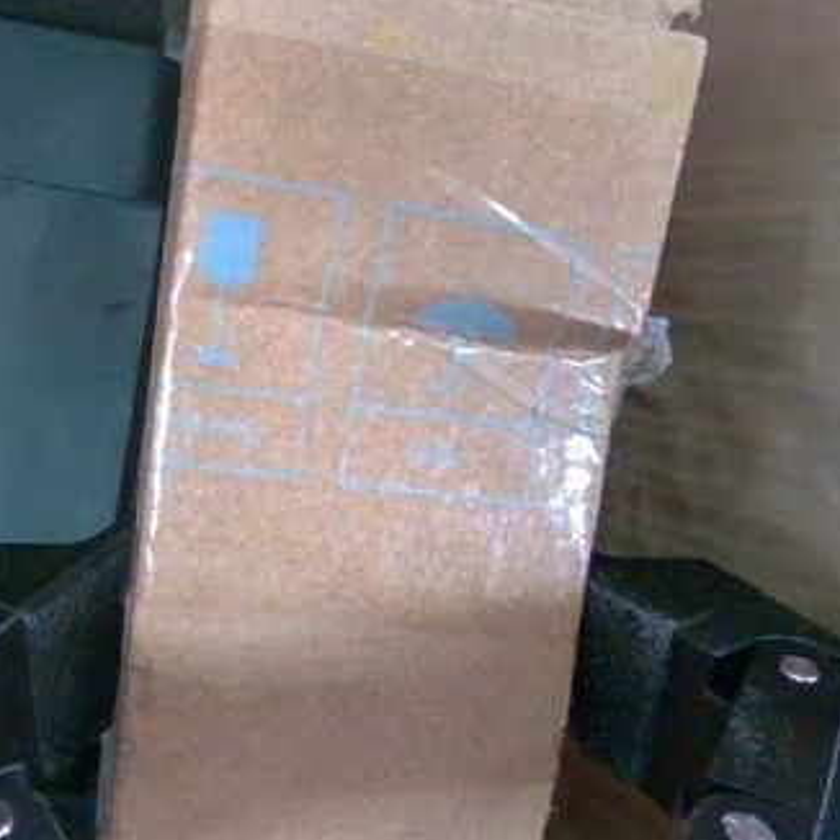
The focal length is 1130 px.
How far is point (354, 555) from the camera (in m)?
0.13
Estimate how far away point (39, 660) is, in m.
0.12
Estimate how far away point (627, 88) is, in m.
0.12
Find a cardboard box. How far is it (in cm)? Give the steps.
Location: (439, 99)
Edges: (146, 441), (594, 526)
Span in pixels = √((594 − 146)² + (526 − 441)²) = 456 px
Physical span ≈ 5.1 cm
Depth = focal length × physical span / span in pixels = 1130 × 5.1 / 456 = 12.6 cm
